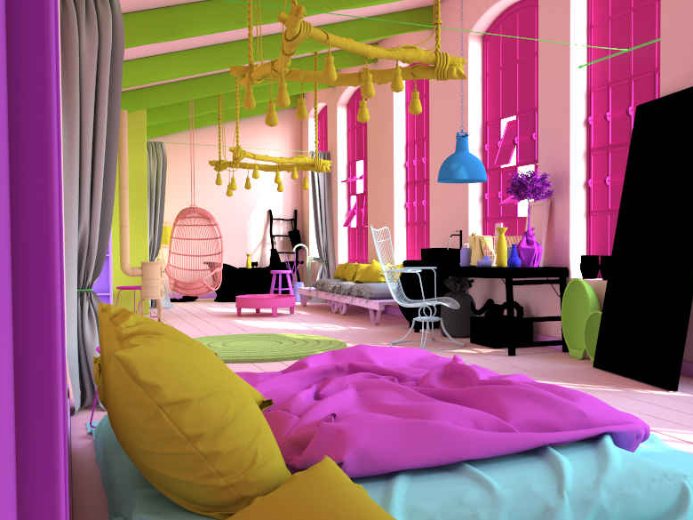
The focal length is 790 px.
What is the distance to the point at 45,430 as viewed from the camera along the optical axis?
1.43 ft

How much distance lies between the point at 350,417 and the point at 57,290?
2.50 metres

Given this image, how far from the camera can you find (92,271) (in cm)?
527

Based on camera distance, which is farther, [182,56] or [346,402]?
[182,56]

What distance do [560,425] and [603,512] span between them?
20.0 inches

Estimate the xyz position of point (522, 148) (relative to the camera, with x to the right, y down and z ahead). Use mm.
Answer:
(1948, -1236, 8635)

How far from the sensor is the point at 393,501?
2.51 meters

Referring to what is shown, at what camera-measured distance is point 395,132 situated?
11576 mm

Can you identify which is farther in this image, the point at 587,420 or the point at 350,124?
the point at 350,124

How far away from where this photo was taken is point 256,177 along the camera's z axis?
10.8 meters

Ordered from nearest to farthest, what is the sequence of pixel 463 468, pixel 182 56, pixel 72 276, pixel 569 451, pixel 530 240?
pixel 463 468, pixel 569 451, pixel 72 276, pixel 530 240, pixel 182 56

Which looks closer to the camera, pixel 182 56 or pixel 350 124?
pixel 182 56

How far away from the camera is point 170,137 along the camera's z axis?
15.3 m

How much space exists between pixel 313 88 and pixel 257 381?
35.0 feet

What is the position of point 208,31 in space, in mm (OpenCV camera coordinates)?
(-1256, -2082, 7293)

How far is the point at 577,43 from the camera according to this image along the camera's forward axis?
7.46 metres

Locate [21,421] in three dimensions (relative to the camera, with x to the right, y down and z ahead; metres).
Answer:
(-0.17, 0.09, 0.43)

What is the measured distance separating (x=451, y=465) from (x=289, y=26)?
3243 mm

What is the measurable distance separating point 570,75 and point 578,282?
2.00 meters

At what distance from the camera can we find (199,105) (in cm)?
1326

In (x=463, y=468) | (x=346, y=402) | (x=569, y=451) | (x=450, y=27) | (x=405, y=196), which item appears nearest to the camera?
(x=463, y=468)

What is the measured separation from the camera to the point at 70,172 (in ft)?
17.1

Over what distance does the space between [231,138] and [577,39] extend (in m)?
9.34
